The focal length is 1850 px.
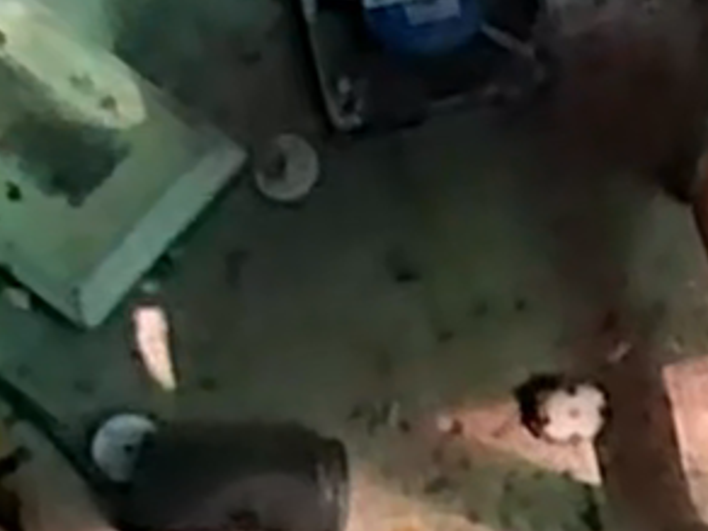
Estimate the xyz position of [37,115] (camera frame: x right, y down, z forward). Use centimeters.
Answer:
(-14.0, -6.7, 83.5)

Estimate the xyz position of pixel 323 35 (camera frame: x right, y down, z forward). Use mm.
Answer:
(-14, -105, 844)

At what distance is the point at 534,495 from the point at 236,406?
13.7cm

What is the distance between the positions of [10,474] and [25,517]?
0.020 m

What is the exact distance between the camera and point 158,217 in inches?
32.43

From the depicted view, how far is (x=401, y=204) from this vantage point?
0.831 m

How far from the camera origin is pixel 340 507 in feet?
2.553

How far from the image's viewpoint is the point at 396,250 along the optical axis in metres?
0.829

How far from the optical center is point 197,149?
830 millimetres

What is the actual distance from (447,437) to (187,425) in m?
0.112

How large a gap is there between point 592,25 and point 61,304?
269 millimetres

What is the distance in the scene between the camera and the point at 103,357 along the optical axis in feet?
2.762

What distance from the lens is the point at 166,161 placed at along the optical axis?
2.713ft

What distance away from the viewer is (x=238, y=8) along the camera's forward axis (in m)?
0.870

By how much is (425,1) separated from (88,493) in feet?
0.862

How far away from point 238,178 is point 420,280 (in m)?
0.094

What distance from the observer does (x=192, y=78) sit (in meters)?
0.863

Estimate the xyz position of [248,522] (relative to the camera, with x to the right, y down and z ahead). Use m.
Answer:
(-0.043, 0.107, 0.784)
